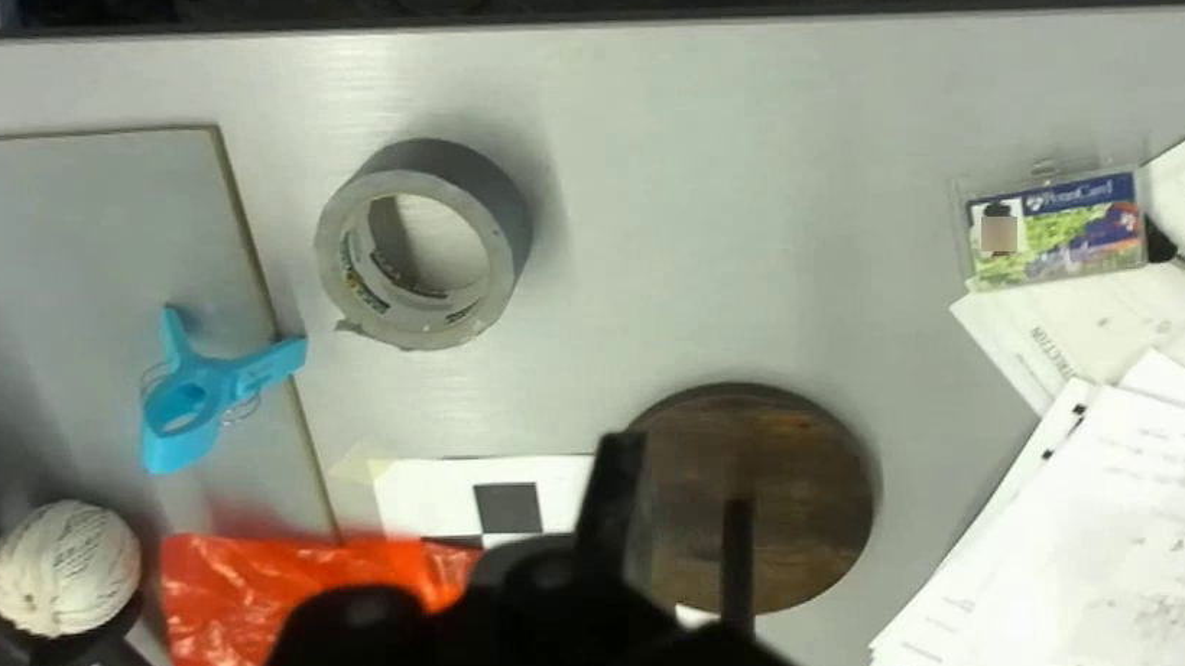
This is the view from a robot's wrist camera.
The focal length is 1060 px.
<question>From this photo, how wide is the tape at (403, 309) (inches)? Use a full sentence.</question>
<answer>The width across the tape at (403, 309) works out to 4.0 inches.</answer>
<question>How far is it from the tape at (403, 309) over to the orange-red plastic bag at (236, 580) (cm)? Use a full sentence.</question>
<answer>The vector from the tape at (403, 309) to the orange-red plastic bag at (236, 580) has a length of 23.1 centimeters.</answer>
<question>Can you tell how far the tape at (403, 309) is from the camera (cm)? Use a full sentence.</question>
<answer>The tape at (403, 309) has a depth from the camera of 57.2 centimeters.</answer>
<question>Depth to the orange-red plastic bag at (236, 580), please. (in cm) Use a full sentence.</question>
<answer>From the lens, the orange-red plastic bag at (236, 580) is about 66.2 centimeters away.</answer>
